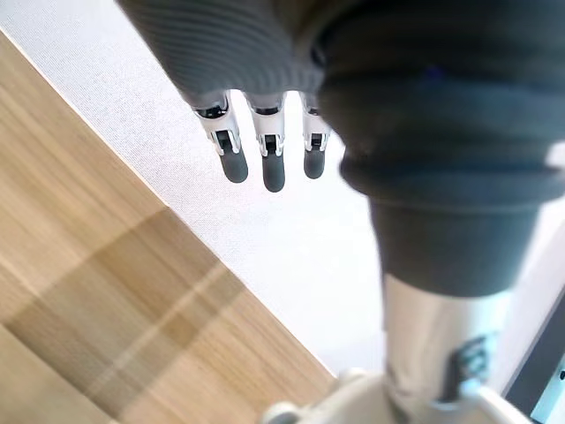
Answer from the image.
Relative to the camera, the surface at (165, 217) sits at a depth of 9.8 centimetres.
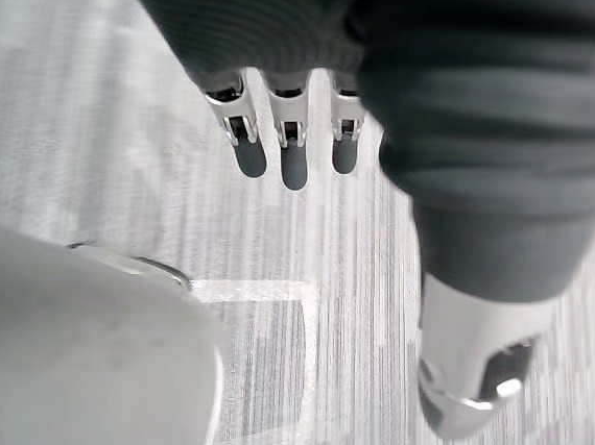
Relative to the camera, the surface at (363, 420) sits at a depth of 68.1 centimetres.
